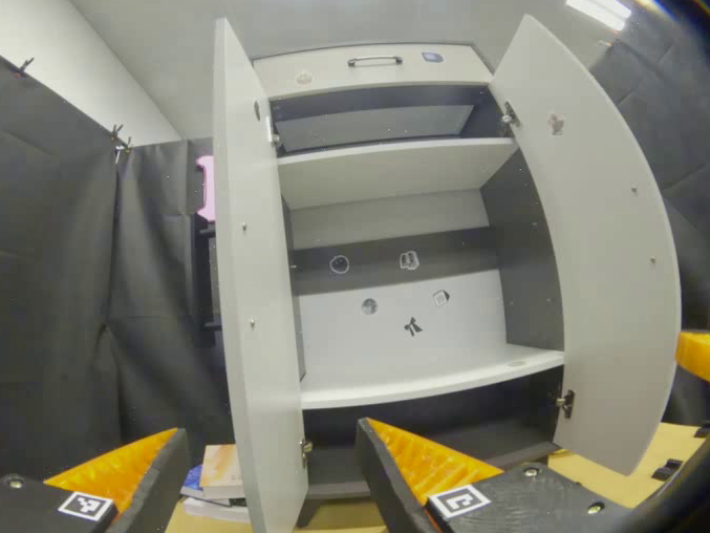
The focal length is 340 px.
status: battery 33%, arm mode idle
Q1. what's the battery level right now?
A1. the battery is at 33%.

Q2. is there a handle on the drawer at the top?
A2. yes, there is

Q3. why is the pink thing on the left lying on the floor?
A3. it isn't on the floor, it's up high beside the open left door.

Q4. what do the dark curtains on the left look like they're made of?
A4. black fabric

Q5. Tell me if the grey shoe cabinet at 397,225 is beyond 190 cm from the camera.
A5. No.

